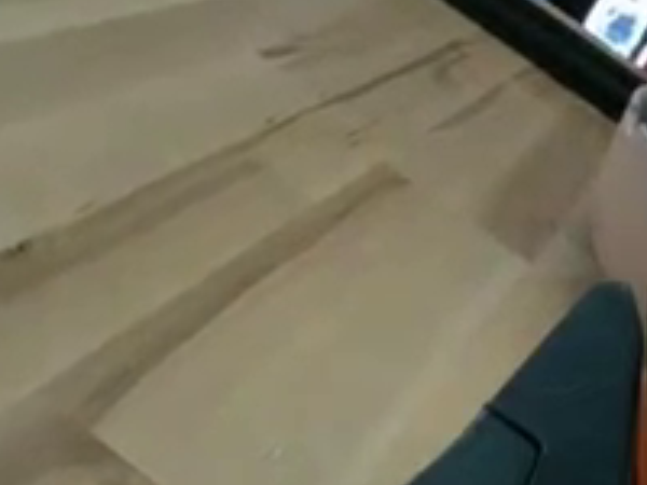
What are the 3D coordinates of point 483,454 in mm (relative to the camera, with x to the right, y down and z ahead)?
(10, 13, 68)

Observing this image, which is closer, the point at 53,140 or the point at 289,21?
the point at 53,140

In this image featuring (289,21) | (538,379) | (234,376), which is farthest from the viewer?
(289,21)

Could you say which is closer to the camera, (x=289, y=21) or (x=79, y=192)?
(x=79, y=192)

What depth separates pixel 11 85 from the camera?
0.43 m

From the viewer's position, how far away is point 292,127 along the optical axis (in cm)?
50.9

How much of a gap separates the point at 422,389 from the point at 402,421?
24 millimetres

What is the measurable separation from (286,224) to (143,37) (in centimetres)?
13.7

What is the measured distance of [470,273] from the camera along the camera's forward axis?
47.6 centimetres

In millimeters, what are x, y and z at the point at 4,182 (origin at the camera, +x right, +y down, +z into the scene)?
(-107, -22, 386)

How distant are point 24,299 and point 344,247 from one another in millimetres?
141

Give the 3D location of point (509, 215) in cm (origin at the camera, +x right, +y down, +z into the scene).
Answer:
(9.8, -1.4, 54.3)

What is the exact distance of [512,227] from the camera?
535mm

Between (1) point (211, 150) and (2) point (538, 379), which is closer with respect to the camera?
(2) point (538, 379)

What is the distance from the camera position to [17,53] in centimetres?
45.3

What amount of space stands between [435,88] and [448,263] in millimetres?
191

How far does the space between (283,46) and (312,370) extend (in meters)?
0.26

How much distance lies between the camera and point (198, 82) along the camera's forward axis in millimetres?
503

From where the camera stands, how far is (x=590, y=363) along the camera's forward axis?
8.1 centimetres

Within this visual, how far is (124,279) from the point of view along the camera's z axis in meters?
0.37

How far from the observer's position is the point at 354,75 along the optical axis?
1.957 feet

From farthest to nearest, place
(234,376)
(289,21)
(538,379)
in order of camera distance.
(289,21) → (234,376) → (538,379)

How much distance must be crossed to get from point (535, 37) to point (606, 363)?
0.71 meters
